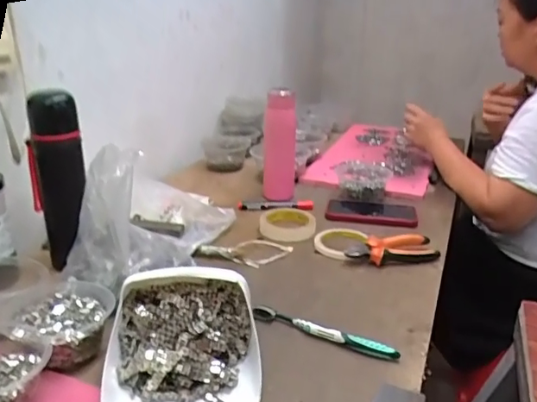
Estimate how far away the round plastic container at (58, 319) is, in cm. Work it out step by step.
Opposite edges: (0, 304), (116, 304)
Physical size across the view ≈ 13.2 cm
Size in pixels = 116 − 0 = 116 px
Focal length ≈ 500 px
Depth = focal length × physical size ÷ size in pixels = 500 × 13.2 ÷ 116 = 56.9 cm
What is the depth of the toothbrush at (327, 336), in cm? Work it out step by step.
Opposite edges: (253, 310), (400, 357)
Physical size across the view ≈ 18.6 cm
Size in pixels = √((400 − 253)² + (357 − 310)²) = 154 px
Depth = focal length × physical size ÷ size in pixels = 500 × 18.6 ÷ 154 = 60.4 cm
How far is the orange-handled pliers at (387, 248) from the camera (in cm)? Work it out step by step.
Opposite edges: (347, 257), (438, 250)
Physical size across the view ≈ 14.3 cm
Size in pixels = √((438 − 347)² + (257 − 250)²) = 91 px
Depth = focal length × physical size ÷ size in pixels = 500 × 14.3 ÷ 91 = 78.6 cm
